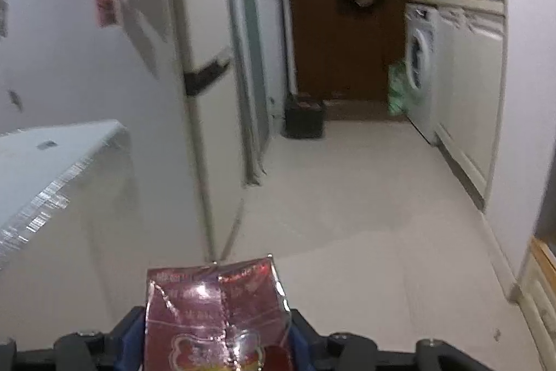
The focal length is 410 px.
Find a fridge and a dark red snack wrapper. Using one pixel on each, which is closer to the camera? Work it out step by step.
Fridge: at (194, 28), depth ≈ 109.2 cm
Dark red snack wrapper: at (219, 330), depth ≈ 12.5 cm
Depths: 12.5 < 109.2
Closer to the camera: dark red snack wrapper
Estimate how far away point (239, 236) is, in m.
1.670
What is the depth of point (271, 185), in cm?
202.1
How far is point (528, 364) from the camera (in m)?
0.886
